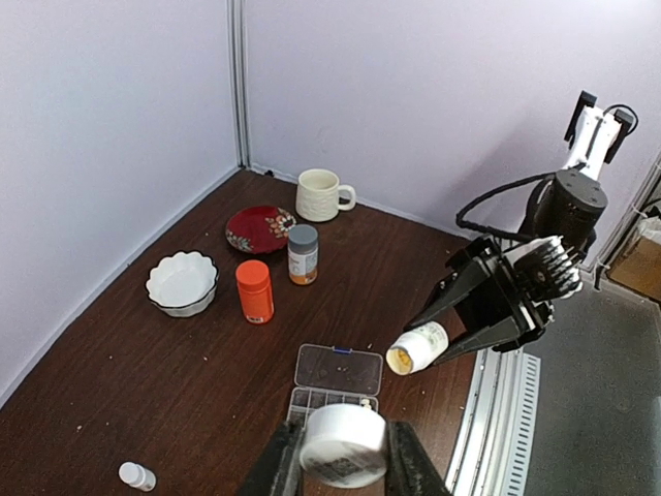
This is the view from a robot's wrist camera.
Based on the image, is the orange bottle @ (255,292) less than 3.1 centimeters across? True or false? False
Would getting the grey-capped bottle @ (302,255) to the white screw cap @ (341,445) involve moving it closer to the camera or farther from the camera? Closer
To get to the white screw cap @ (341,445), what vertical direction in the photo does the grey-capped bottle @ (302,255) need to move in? Down
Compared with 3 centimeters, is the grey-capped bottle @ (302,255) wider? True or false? True
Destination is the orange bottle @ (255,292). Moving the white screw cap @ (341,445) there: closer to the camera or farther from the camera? Farther
